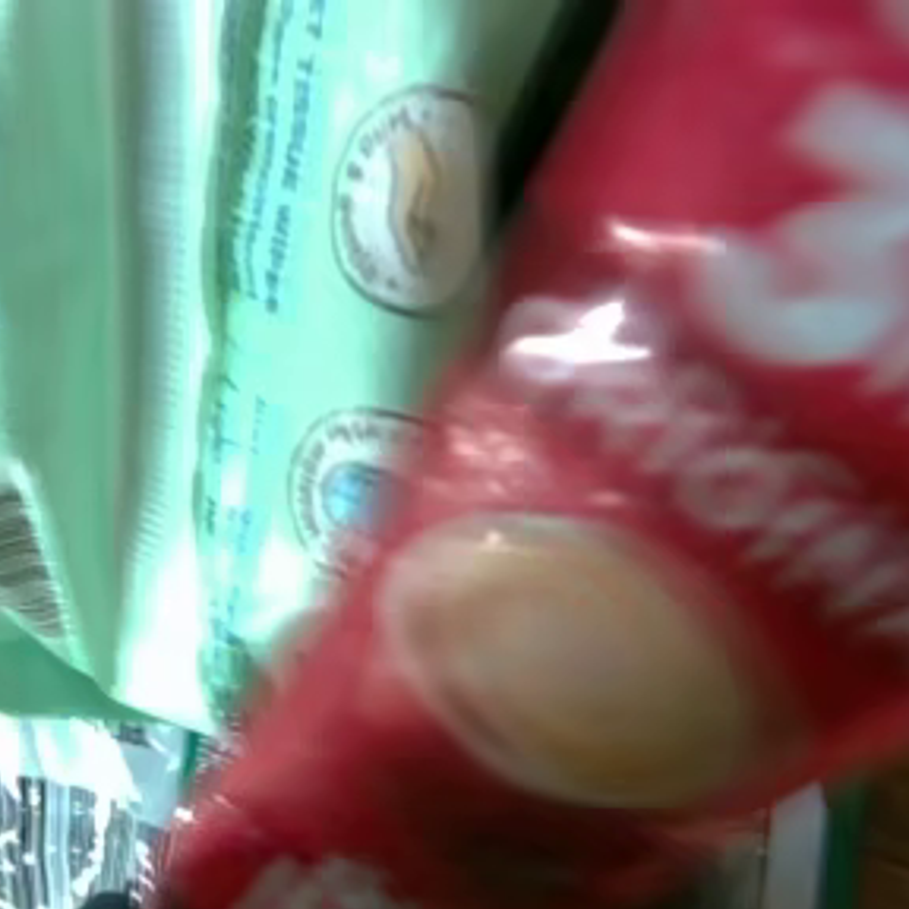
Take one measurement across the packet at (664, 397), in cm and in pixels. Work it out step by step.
True span ≈ 4.1 cm
Edges: (542, 173), (863, 764)
Span in pixels = √((863 − 542)² + (764 − 173)²) = 673 px
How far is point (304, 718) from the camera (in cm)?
7.4
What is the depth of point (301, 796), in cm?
7.6
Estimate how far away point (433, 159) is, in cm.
6.1
